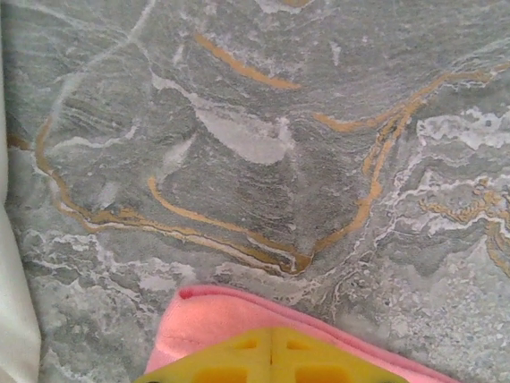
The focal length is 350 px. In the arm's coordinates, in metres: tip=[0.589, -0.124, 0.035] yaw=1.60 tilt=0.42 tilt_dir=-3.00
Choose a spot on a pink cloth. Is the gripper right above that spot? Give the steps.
Pink cloth: at (204, 315)
Where the gripper would land: (271, 337)
Offset right in the picture ≈ -0.018 m
Offset up in the picture ≈ 0.008 m
Picture right, in the arm's axes = (cos(yaw), sin(yaw)) = (cos(1.60), sin(1.60)) = (-0.029, 1.000)
Picture up, in the arm's axes = (-sin(yaw), cos(yaw)) = (-1.000, -0.029)
Move = offset right × picture right + offset up × picture up = -0.018 × (-0.029, 1.000) + 0.008 × (-1.000, -0.029) = (-0.007, -0.018) m
Target = tip + move = (0.589, -0.124) + (-0.007, -0.018) = (0.582, -0.142) m
Length of the move = √((-0.007)² + (-0.018)²) = 0.019 m
Lined up (within 0.02 m)? 0.019 < 0.02, so yes
